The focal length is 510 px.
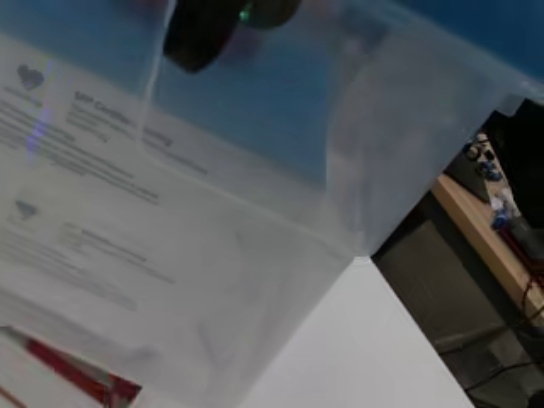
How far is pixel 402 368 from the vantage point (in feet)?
1.755

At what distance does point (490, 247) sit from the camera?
0.981 meters

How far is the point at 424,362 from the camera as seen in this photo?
0.560m

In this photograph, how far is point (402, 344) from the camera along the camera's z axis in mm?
558

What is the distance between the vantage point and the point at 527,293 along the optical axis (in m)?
0.975

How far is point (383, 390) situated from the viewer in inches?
19.69

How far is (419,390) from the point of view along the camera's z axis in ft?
1.736
